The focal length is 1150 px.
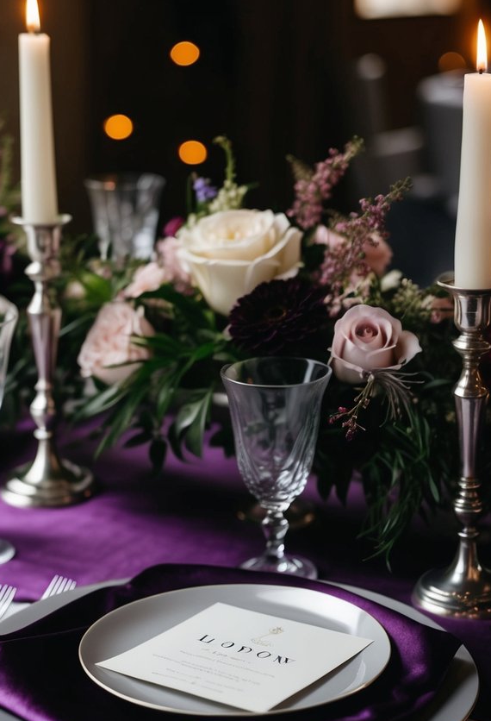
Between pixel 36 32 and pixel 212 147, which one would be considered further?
pixel 212 147

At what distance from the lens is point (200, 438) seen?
1.16m

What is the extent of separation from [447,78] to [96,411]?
4.36m

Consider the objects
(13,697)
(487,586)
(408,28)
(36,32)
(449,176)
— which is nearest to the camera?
(13,697)

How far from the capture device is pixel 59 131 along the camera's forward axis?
399 cm

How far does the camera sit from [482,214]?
941mm

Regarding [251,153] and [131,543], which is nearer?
[131,543]

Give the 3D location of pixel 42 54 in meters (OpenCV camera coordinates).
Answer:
(-0.21, -0.32, 1.21)

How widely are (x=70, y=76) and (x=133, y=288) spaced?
2907 mm

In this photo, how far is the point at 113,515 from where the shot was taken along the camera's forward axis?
47.6 inches

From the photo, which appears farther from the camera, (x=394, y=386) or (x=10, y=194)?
(x=10, y=194)

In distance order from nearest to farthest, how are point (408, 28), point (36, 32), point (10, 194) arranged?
1. point (36, 32)
2. point (10, 194)
3. point (408, 28)

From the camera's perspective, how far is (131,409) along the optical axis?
3.98 feet

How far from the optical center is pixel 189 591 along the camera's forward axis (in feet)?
3.04

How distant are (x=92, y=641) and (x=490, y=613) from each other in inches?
13.7

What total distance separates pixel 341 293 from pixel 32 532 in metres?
0.39

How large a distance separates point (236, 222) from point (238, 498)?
0.30 metres

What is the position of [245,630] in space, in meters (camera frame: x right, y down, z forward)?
(0.00, 0.20, 0.86)

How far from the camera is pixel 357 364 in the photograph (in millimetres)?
1021

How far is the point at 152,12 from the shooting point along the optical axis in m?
4.34

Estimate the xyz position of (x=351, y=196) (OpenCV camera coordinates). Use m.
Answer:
(0.45, -0.70, 4.89)

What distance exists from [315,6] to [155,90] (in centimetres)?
146

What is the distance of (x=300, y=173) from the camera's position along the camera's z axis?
3.82 ft
